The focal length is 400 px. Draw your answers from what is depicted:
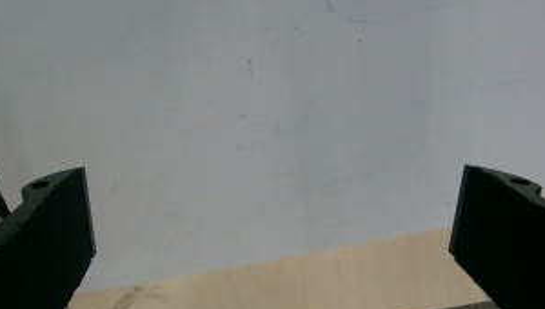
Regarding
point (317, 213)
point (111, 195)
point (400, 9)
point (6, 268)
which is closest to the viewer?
point (6, 268)

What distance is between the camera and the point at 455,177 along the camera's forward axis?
37.1cm

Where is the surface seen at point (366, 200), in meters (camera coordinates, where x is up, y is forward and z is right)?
(-0.042, 0.368, 0.083)

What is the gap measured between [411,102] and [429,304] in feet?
0.78

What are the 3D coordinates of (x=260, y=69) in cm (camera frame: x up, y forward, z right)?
(6.6, 31.2, -1.0)

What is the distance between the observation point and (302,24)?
0.30 m

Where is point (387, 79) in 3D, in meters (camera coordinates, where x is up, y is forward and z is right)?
(0.060, 0.329, 0.091)

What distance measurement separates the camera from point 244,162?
13.37 inches

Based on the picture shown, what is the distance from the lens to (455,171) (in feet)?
1.21

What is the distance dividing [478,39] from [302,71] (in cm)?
14.0

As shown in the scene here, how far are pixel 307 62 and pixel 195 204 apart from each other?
155 millimetres

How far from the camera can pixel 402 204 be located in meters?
0.37

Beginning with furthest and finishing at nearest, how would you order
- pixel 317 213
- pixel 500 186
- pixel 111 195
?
pixel 317 213 → pixel 111 195 → pixel 500 186

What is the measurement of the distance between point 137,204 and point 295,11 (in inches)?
8.20

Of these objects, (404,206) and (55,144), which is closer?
(55,144)

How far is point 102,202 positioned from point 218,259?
12.0cm

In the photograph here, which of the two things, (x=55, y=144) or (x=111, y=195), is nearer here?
(x=55, y=144)

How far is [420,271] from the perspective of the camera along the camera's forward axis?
0.43 m

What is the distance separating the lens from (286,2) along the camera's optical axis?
0.30 meters

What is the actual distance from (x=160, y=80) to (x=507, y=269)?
0.882ft

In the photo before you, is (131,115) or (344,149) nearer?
(131,115)

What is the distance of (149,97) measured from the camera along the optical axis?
30.8 centimetres

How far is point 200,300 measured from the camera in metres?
0.41
